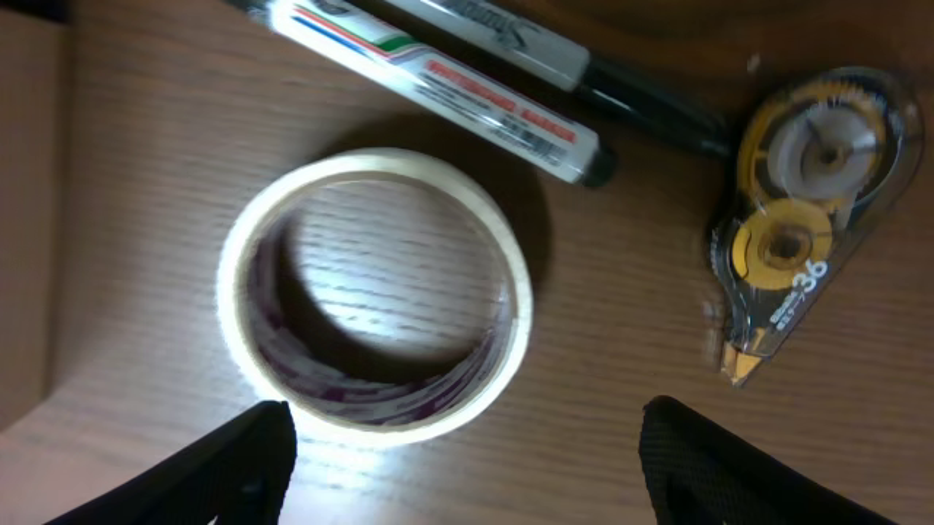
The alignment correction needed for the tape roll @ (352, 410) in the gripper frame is 3.6 centimetres left and 3.7 centimetres down.
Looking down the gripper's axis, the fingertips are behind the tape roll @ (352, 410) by 4.7 centimetres.
